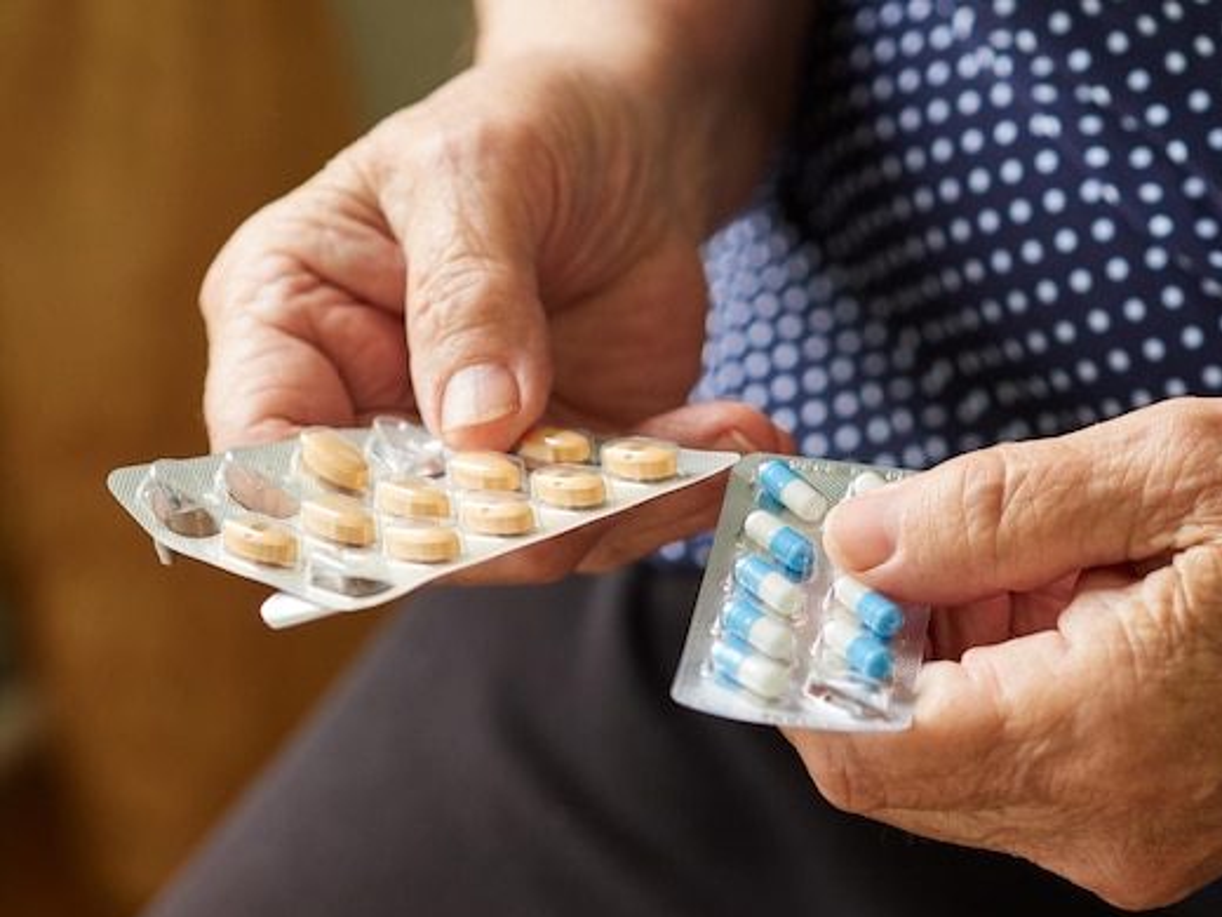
Tell me how long the blister pack of beige tablets at (391, 504) is, end to end.
A: 22.0cm
B: 10.8cm
C: 44.9cm
B
